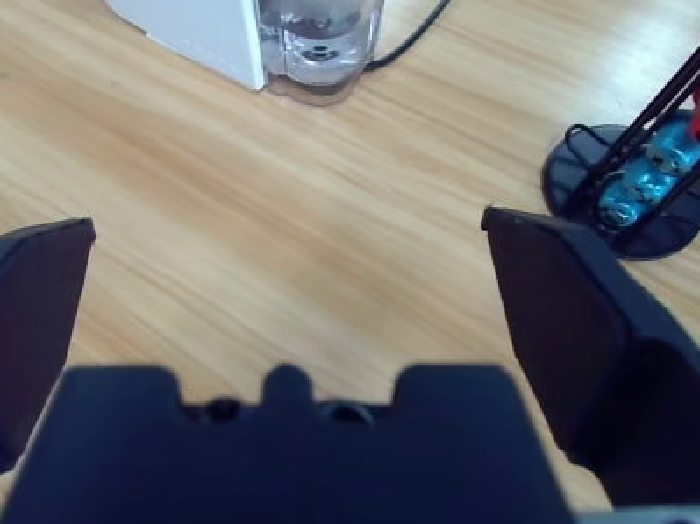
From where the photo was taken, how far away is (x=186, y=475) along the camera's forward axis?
4.8cm

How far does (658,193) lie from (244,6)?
0.289 m

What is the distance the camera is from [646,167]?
328 millimetres

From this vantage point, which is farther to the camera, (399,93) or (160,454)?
(399,93)

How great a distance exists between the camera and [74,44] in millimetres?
438

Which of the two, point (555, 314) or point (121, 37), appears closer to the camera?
point (555, 314)

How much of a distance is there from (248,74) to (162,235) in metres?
0.148

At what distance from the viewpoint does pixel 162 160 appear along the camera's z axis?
39.9cm

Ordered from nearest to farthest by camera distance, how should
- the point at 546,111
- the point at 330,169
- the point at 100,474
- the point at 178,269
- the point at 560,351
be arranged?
the point at 100,474
the point at 560,351
the point at 178,269
the point at 330,169
the point at 546,111

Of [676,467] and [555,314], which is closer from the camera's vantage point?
[676,467]

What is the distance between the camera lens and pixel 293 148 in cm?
41.0

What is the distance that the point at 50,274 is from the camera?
9.4 centimetres

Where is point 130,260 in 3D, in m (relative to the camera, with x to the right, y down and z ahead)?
(-0.160, -0.001, 0.367)

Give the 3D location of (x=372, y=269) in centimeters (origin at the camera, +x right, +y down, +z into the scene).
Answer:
(1.6, 0.5, 37.5)

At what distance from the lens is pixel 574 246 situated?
93 millimetres

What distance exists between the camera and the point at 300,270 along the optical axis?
371 millimetres

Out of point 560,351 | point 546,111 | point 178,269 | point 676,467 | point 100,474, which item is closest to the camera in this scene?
point 100,474

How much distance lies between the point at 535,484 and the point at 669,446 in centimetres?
3.5

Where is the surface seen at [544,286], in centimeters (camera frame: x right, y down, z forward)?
(3.5, 0.4, 10.0)

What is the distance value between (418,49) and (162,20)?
0.217 meters

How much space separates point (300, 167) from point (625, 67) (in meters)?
0.284

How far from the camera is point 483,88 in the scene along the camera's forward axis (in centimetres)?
44.0

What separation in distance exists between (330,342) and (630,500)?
277 mm
